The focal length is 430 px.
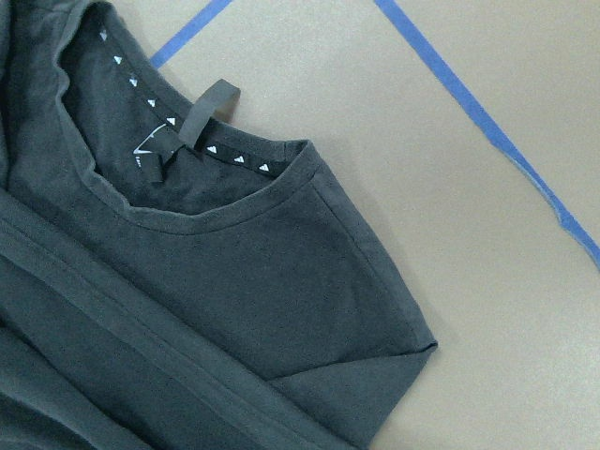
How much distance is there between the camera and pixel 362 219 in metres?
0.280

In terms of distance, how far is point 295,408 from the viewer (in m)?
0.279

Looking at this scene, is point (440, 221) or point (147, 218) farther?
point (147, 218)

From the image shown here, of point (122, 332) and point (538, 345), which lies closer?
point (538, 345)

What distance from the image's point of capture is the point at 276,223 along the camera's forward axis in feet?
0.944

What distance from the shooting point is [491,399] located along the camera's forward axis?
0.895 ft

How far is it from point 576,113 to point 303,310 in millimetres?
209

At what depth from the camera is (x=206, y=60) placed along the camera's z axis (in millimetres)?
298

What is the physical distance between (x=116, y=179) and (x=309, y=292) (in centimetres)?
15.6

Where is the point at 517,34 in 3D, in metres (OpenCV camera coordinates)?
(0.134, -0.117, 0.267)

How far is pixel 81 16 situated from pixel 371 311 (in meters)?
0.275

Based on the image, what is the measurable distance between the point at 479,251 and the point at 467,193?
0.037 meters

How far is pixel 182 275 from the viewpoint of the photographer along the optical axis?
0.984 ft

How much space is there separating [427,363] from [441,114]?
0.159m

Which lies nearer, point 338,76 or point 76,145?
point 338,76

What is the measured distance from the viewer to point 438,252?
0.276 meters

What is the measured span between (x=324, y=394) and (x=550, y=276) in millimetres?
160

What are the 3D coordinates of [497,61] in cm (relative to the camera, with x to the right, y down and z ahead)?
(12.2, -10.1, 26.9)

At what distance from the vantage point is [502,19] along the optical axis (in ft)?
0.881

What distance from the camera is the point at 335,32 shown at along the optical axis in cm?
28.5

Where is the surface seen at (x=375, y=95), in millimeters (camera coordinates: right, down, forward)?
(48, -83, 281)
